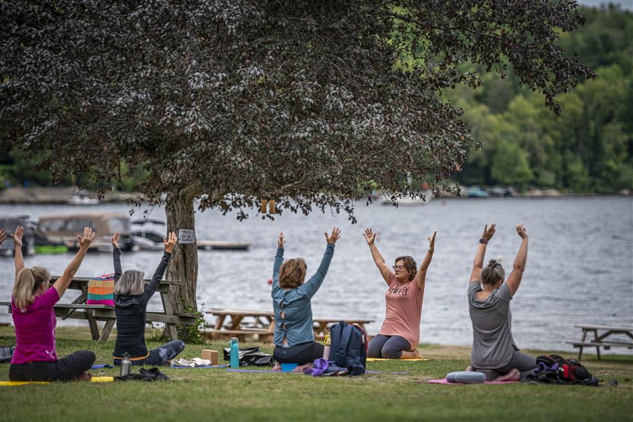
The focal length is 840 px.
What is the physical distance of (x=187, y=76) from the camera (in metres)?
14.0

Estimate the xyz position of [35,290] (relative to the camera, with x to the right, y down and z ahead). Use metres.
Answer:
(-3.05, 0.86, 9.07)

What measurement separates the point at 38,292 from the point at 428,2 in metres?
9.75

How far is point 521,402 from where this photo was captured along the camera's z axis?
27.3 ft

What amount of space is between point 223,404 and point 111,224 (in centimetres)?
5667

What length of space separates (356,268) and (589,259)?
22.9 meters

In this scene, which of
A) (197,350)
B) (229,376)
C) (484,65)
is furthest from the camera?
(484,65)

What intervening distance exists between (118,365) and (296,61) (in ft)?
22.5

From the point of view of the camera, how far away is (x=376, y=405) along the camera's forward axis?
813 centimetres

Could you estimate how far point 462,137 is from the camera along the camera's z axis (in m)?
15.9

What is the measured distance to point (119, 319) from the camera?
10.7 m

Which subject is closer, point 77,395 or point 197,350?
point 77,395

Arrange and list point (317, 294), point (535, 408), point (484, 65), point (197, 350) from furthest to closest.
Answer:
point (317, 294) → point (484, 65) → point (197, 350) → point (535, 408)

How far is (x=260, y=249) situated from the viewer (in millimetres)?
75438

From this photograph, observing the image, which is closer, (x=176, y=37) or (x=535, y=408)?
(x=535, y=408)

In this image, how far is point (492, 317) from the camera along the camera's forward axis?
9.40m

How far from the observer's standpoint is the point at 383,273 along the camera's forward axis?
12.4 m

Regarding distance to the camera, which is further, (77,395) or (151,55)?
(151,55)

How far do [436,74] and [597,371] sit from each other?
285 inches

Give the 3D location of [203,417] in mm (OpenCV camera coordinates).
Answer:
(-1035, 1882, 7629)

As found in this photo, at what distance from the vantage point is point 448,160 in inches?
595

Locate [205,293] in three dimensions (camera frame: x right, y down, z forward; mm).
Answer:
(-5622, 4177, 42156)

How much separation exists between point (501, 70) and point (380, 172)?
11.6 feet
